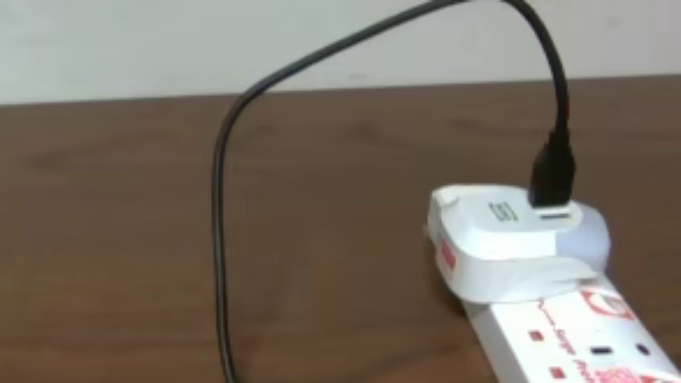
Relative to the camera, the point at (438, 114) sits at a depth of 23.4 inches.
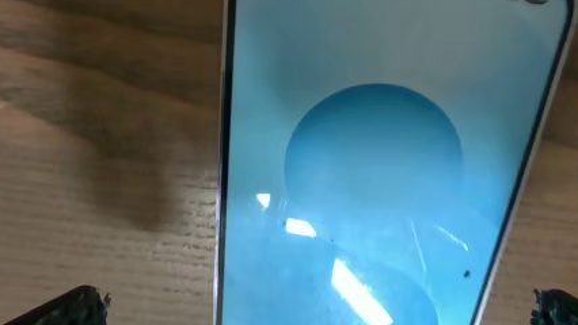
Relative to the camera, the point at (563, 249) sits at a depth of 4.5 inches.
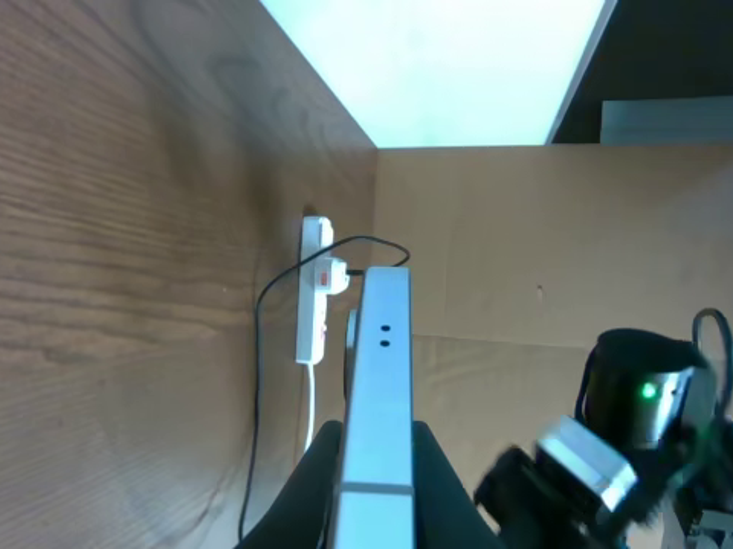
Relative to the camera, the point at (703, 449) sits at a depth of 11.5 inches.
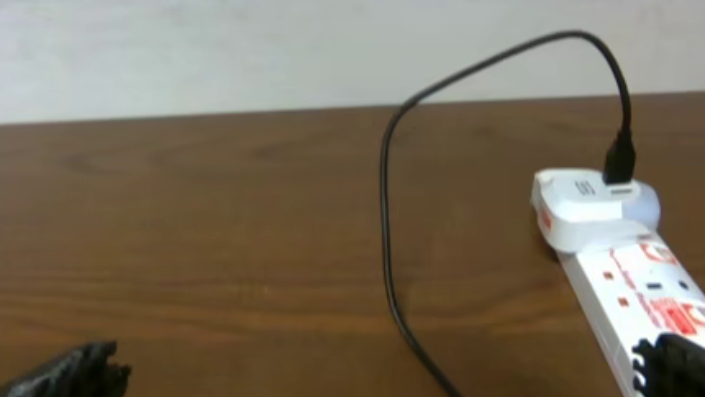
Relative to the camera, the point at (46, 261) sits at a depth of 16.4 inches.
